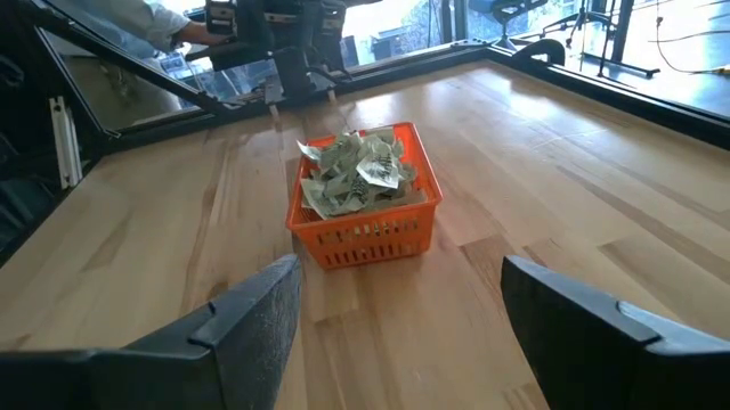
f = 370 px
The camera sees the orange basket at pixel (365, 232) at a depth of 0.275 m.
The camera sees the spot at pixel (582, 189) at a depth of 0.336 m.
The camera sees the spot at pixel (244, 188) at a depth of 0.452 m.
